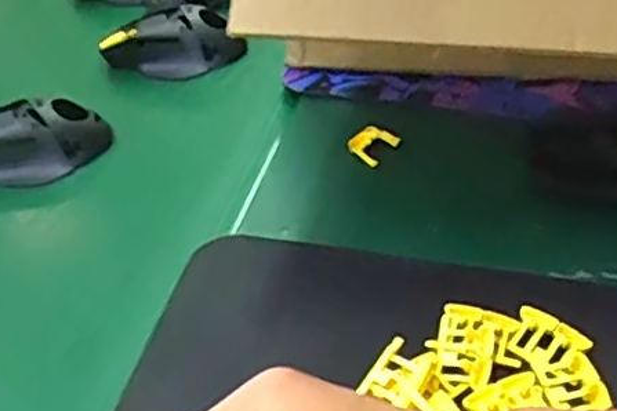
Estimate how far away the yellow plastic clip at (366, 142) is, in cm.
49.7
